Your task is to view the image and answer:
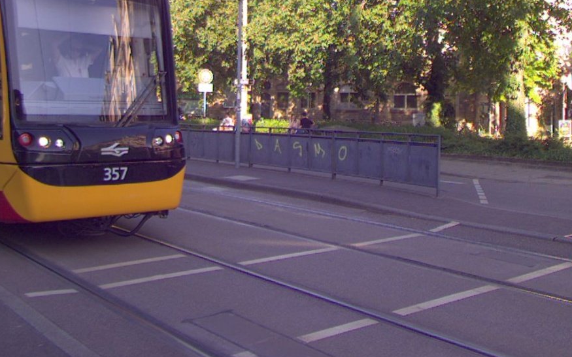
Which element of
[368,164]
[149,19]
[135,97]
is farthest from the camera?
[368,164]

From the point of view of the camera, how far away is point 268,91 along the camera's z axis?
53.9 meters

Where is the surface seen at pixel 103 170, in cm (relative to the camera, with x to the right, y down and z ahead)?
(-190, -9, 672)

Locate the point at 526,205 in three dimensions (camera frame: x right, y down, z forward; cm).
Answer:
(363, 39, 984)

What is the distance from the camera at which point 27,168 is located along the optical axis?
6.27 m

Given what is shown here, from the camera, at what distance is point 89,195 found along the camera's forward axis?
663 cm

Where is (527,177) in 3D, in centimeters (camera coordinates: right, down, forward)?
(569, -4, 1533)

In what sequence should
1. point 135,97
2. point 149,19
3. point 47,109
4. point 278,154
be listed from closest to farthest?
1. point 47,109
2. point 135,97
3. point 149,19
4. point 278,154

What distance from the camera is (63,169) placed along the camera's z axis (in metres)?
6.47

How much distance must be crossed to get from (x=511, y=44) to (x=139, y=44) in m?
13.0

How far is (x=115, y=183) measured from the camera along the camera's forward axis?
6.81 metres

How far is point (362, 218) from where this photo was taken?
345 inches

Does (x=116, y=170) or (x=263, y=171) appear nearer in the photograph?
(x=116, y=170)

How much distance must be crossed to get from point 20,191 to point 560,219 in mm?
6522

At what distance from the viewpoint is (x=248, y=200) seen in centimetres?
1000

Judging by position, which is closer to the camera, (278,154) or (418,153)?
(418,153)

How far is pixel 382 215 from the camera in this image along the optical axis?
9007 millimetres

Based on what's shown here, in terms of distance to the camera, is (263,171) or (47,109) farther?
(263,171)

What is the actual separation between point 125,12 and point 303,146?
6.96 m

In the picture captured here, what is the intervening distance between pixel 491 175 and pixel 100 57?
10.6 meters

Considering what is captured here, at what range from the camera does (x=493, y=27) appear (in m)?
21.0

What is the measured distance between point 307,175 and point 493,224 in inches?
176

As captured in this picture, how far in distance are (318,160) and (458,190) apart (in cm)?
310
